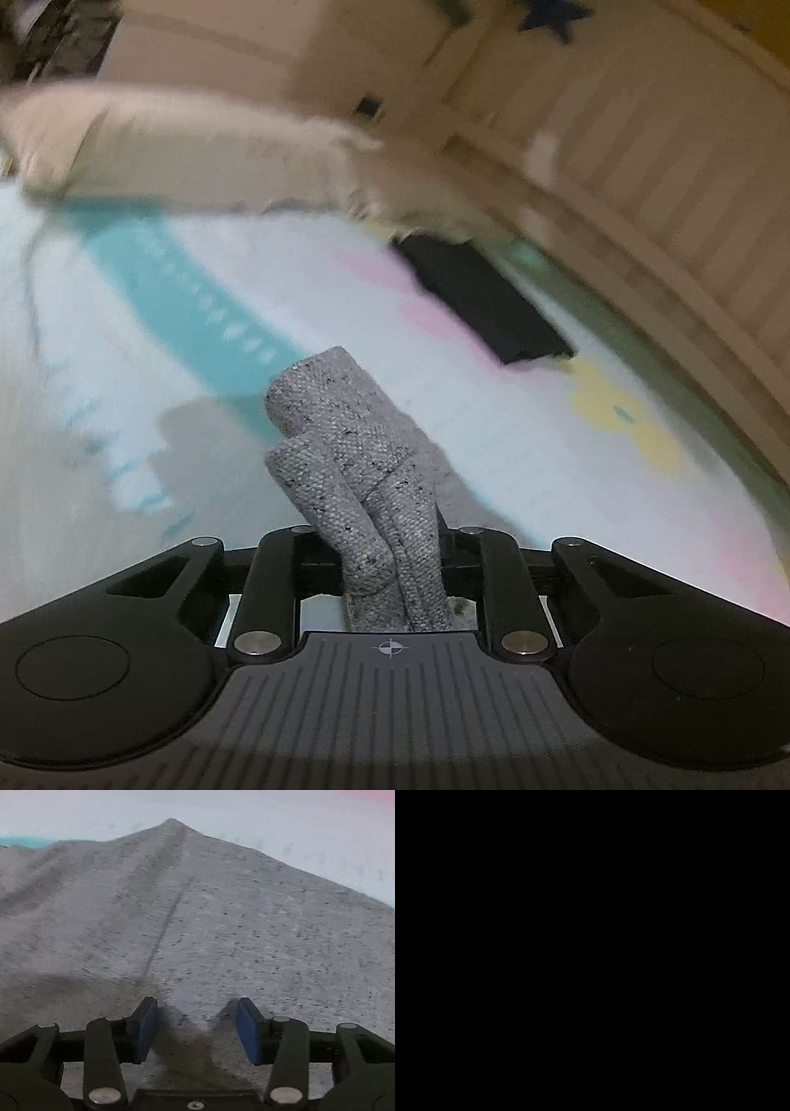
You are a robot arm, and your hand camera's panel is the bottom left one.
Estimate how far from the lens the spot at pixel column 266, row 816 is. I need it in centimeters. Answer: 32 cm
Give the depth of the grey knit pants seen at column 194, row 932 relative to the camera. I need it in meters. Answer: 0.21 m
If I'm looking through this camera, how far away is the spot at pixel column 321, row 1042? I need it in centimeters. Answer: 9 cm
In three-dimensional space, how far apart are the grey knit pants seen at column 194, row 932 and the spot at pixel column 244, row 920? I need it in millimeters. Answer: 36 mm
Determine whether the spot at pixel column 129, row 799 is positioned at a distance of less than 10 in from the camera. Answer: no
